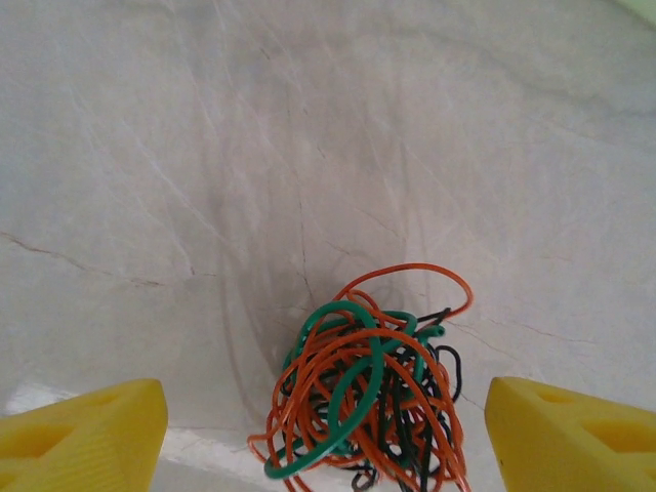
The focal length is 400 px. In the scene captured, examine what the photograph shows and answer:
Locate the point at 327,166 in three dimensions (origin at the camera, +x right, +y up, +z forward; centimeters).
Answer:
(0.2, 3.0, 14.8)

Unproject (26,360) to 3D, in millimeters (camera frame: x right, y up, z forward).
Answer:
(-94, -36, 126)

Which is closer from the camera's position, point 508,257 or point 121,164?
point 121,164

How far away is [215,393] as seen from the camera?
142 millimetres

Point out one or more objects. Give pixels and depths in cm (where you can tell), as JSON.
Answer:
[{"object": "pale table", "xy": [308, 153], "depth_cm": 14.6}, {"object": "tangled cables", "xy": [364, 395]}]

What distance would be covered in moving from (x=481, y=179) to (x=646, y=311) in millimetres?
113

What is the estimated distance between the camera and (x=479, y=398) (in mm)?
171

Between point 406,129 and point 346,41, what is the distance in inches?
1.54

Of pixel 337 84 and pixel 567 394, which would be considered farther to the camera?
pixel 337 84

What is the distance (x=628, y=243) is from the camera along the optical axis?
18.9cm

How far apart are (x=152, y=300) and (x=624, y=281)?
208 mm

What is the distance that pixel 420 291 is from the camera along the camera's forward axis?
0.16 metres

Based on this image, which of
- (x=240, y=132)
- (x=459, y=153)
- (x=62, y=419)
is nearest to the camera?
(x=62, y=419)

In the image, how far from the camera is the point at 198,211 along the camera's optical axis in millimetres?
137

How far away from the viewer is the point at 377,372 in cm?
11.1

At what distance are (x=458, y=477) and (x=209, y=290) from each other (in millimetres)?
98

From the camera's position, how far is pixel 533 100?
0.558ft

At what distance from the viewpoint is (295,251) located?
5.78 inches
